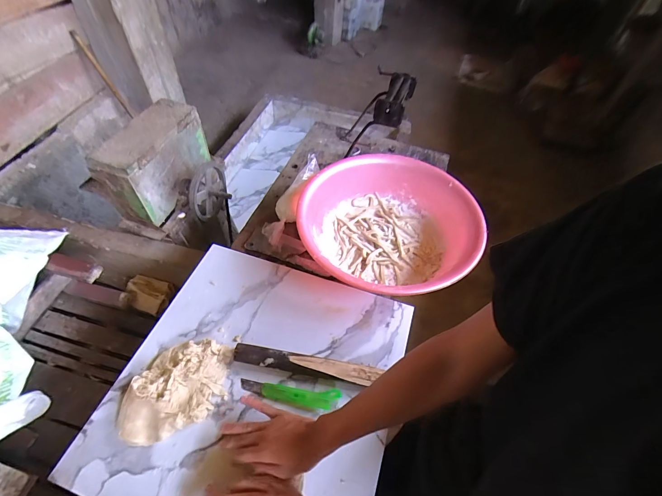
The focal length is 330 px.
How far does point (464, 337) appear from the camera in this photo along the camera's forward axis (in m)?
0.377

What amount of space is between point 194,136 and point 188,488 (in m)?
0.999

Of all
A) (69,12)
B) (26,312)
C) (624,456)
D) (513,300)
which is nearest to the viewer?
(624,456)

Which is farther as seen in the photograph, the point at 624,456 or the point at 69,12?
the point at 69,12

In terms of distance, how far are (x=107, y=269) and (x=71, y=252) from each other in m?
0.125

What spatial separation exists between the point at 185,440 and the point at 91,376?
64.1 centimetres

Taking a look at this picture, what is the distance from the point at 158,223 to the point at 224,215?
32.3 centimetres

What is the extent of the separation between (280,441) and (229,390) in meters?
0.161

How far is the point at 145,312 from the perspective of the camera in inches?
42.74

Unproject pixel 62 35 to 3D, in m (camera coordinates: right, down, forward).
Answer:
(-1.168, -0.922, 1.418)

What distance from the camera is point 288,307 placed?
70.9cm

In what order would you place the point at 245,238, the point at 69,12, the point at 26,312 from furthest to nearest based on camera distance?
the point at 69,12 > the point at 26,312 > the point at 245,238

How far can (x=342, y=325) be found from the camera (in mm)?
686

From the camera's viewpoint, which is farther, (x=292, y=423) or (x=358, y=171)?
(x=358, y=171)

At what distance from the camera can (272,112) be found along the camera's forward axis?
8.158 ft

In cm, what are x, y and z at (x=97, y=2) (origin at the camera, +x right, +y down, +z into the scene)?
(-98.0, -103.2, 137.0)

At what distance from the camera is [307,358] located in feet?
2.006

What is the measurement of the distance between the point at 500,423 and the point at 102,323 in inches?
47.13

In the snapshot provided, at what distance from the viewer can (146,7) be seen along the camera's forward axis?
1480 mm

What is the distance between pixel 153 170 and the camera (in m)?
0.959

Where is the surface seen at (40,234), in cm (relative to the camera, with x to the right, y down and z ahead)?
(-88.8, -4.2, 99.8)

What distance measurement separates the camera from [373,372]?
0.604 meters

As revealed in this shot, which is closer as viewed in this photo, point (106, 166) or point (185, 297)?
point (185, 297)
